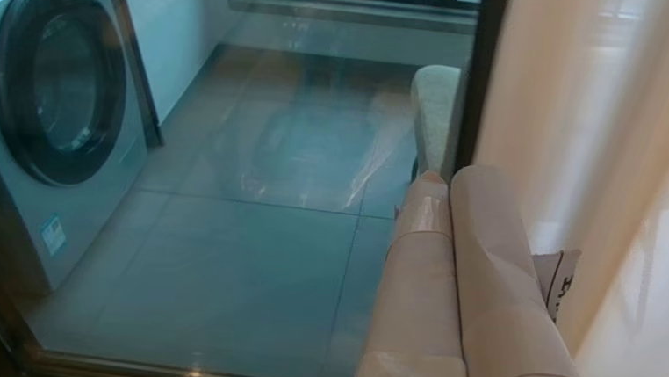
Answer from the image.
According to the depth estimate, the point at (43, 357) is 125 cm from the camera.
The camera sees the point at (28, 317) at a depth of 116 cm.
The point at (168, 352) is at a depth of 119 cm.
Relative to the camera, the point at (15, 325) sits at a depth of 118 cm.
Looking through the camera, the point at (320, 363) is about 115 cm away.
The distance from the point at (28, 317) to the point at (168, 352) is 27 cm.
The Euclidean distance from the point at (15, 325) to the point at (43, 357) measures 11 cm.
